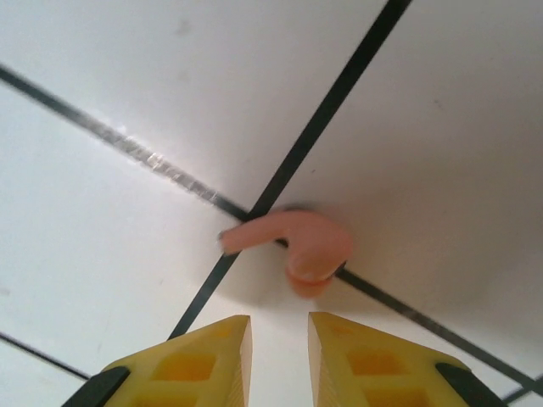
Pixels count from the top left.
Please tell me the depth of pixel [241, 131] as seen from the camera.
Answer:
7.9cm.
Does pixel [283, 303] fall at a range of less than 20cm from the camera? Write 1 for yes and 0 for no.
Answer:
1
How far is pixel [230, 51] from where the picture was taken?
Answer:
7.2cm.
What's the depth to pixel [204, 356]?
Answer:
7.0cm.
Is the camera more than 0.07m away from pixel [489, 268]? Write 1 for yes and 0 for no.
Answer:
1
